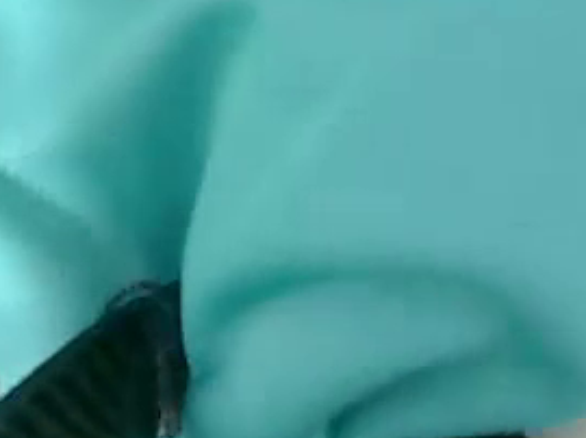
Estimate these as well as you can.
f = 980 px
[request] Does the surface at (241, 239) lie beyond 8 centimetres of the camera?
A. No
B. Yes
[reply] B.
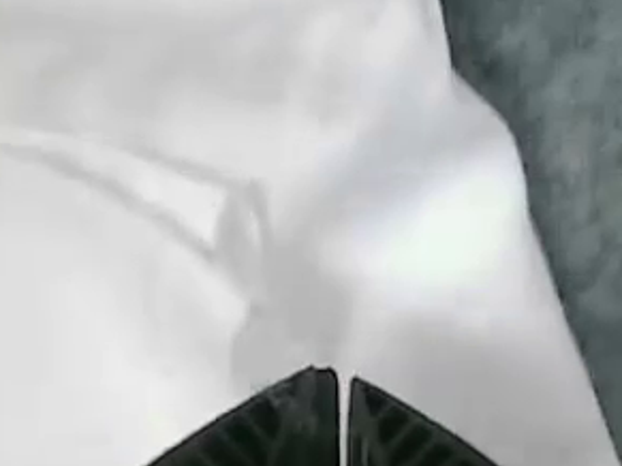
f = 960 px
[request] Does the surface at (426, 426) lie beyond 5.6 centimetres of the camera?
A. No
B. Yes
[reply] B.
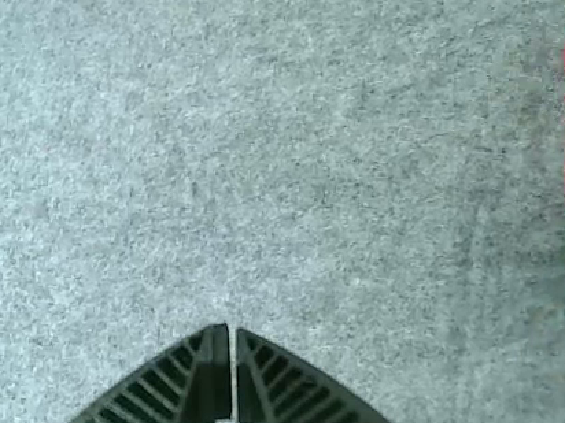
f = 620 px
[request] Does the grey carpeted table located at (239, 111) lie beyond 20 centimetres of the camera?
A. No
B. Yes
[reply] B.
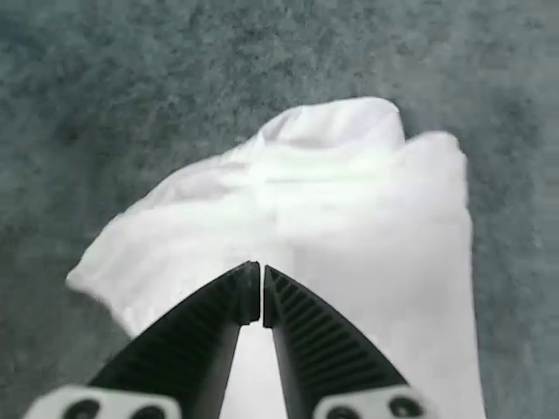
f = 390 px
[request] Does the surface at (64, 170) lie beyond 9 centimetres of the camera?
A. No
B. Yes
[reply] B.
